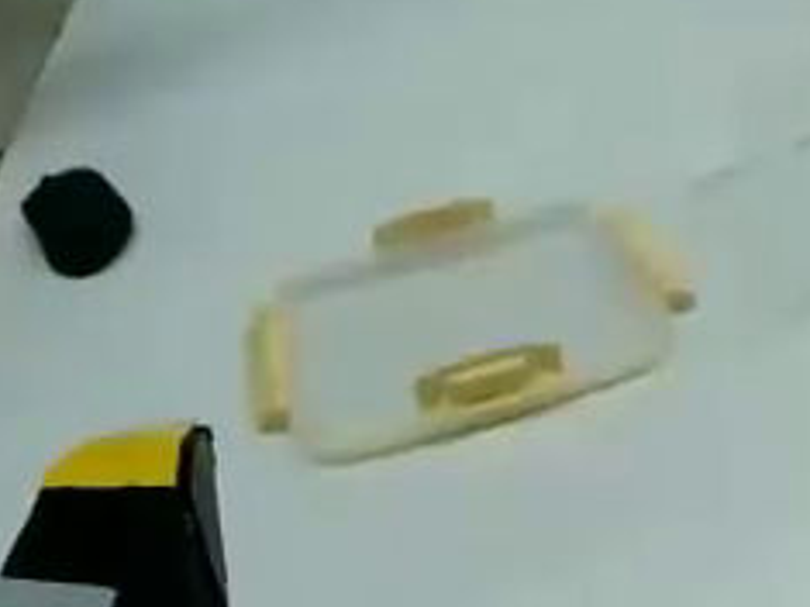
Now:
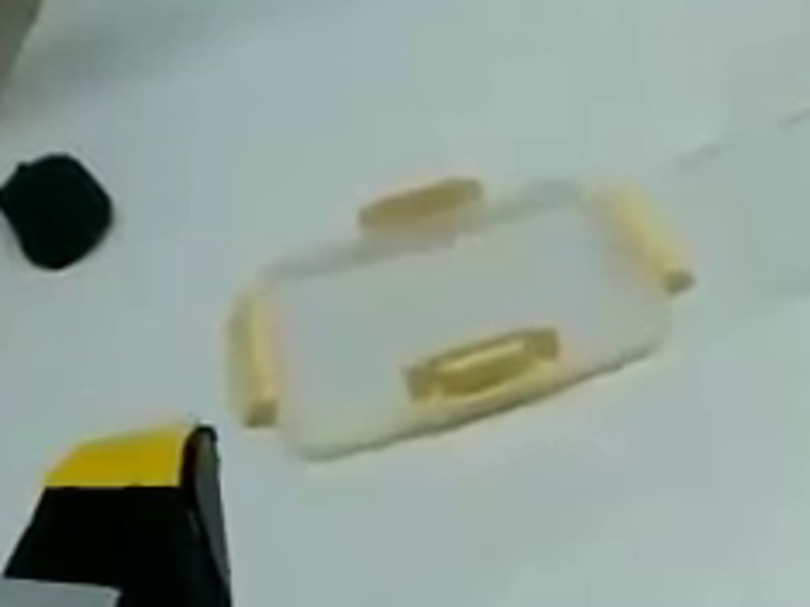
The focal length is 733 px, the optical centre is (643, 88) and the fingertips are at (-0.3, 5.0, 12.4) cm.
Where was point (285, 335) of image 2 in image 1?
[300, 346]
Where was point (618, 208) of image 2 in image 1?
[623, 230]
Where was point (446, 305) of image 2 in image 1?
[454, 320]
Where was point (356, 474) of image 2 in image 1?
[367, 479]
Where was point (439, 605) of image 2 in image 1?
[441, 606]
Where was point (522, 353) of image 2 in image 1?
[525, 367]
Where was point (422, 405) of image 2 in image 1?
[430, 414]
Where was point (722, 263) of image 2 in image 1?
[727, 284]
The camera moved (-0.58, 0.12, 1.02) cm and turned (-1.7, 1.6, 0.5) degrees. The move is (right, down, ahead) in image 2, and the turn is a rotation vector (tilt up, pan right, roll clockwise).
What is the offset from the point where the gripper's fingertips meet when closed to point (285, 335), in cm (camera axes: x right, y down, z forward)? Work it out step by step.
Same point in image 1: (300, 346)
Lens distortion: too large to triangulate
Depth by eye ≈ 28.8 cm
Right of the camera ≈ -16.1 cm
Down from the camera ≈ 11.1 cm
Offset = (right, down, depth) − fingertips = (-16.1, 11.1, 28.8) − (-0.3, 5.0, 12.4) = (-15.8, 6.1, 16.4) cm
Between the fingers? no
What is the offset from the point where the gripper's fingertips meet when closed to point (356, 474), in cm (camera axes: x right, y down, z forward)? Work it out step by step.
Same point in image 1: (367, 479)
Lens distortion: too large to triangulate
Depth by eye ≈ 23.7 cm
Right of the camera ≈ -11.0 cm
Down from the camera ≈ 14.8 cm
Offset = (right, down, depth) − fingertips = (-11.0, 14.8, 23.7) − (-0.3, 5.0, 12.4) = (-10.7, 9.8, 11.3) cm
Between the fingers? no
